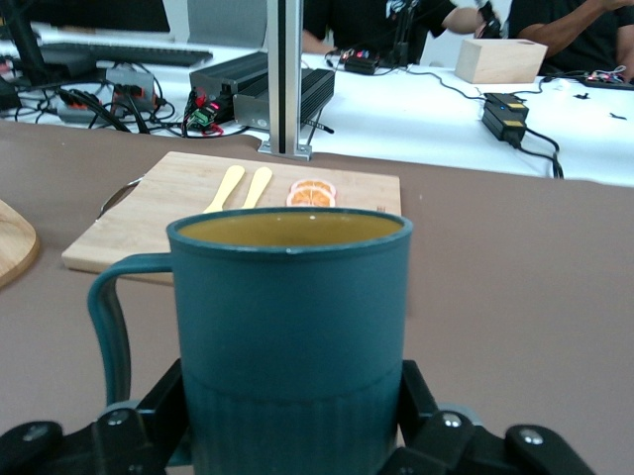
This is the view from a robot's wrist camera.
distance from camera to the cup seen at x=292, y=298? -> Depth: 9.8 centimetres.
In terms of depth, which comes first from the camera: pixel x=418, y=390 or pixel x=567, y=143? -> Pixel x=418, y=390 is the nearer one.
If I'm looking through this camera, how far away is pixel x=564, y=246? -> Close to 44.1 centimetres.
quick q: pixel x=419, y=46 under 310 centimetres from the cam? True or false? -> True.
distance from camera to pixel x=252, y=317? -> Somewhere near 10.0 centimetres.
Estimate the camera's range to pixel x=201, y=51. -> I'd say 109.2 centimetres.
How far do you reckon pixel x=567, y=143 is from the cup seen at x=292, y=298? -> Looks like 79.8 centimetres.
